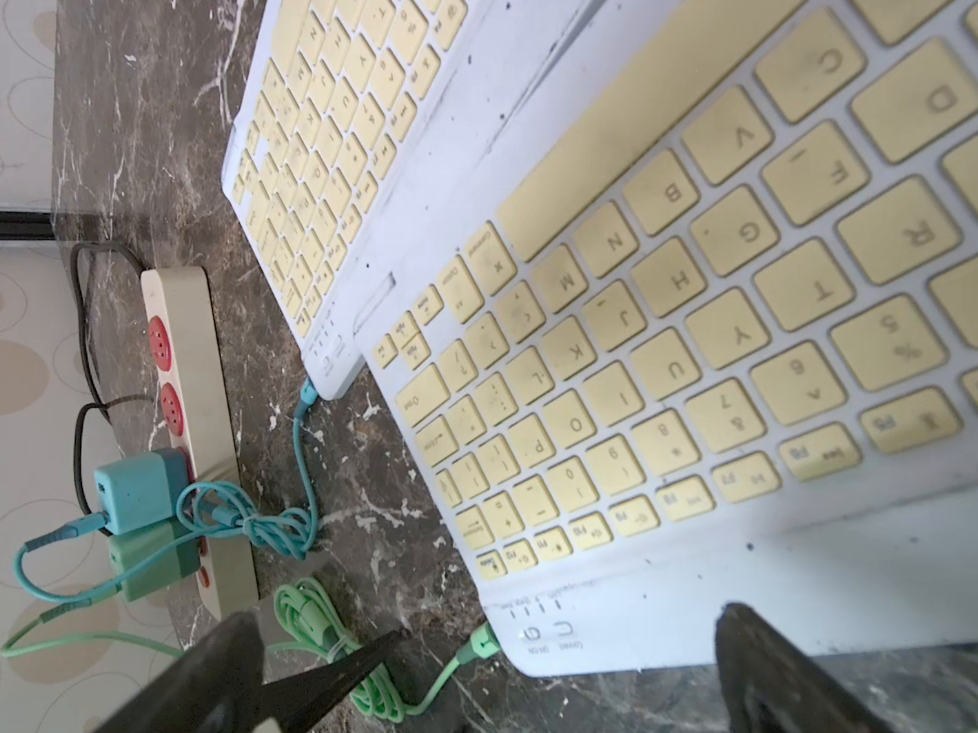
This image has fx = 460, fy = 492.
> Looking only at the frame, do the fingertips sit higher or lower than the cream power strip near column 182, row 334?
lower
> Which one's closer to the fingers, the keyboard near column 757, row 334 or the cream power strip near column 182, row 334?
the keyboard
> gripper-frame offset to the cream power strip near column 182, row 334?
0.213 m to the left; 0.036 m down; 0.228 m forward
